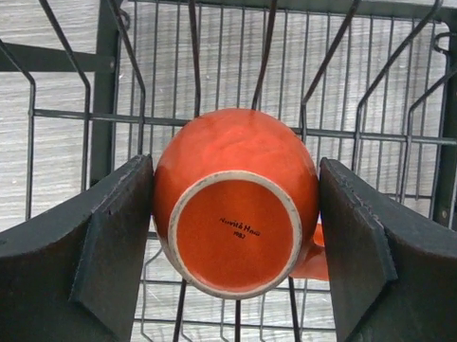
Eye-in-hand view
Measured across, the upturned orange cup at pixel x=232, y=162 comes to 0.05 meters.
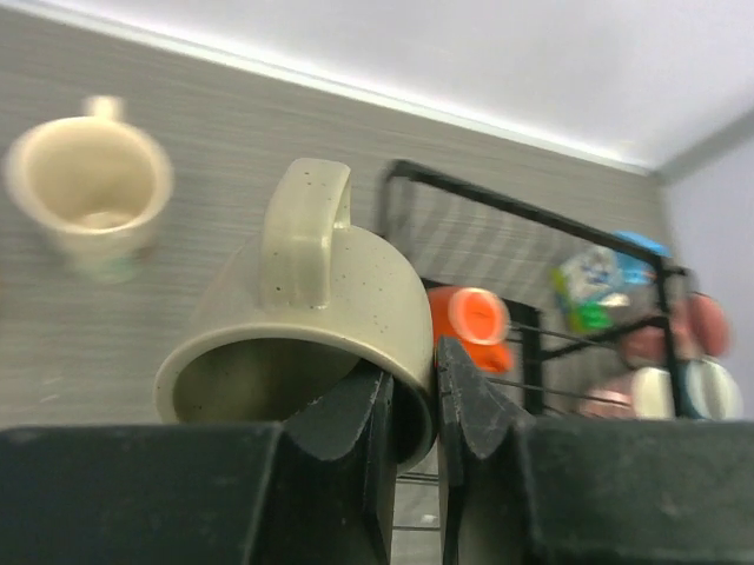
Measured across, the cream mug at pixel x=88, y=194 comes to 0.10 meters.
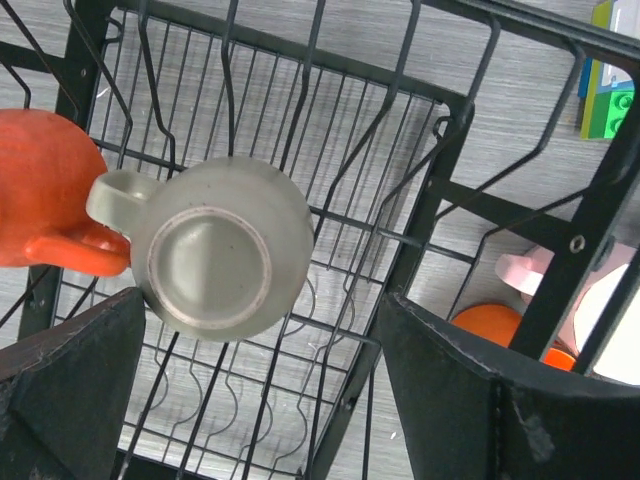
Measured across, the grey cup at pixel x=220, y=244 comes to 0.06 meters.
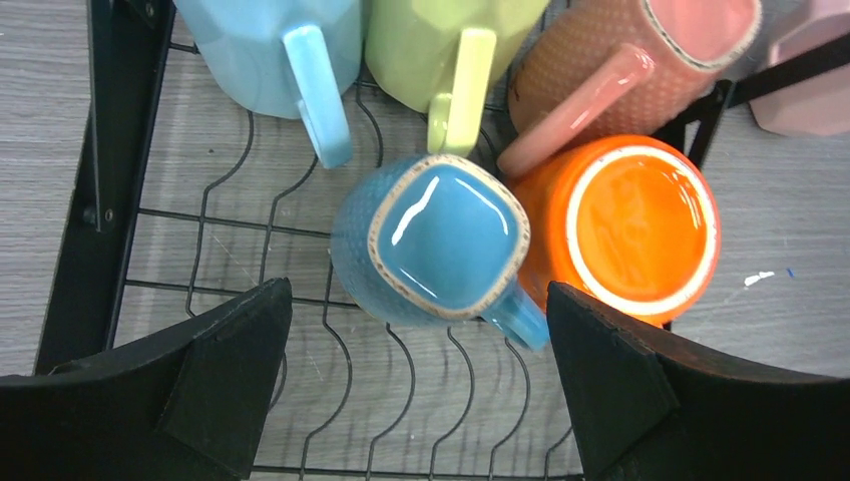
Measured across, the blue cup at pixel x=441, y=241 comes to 0.07 meters.
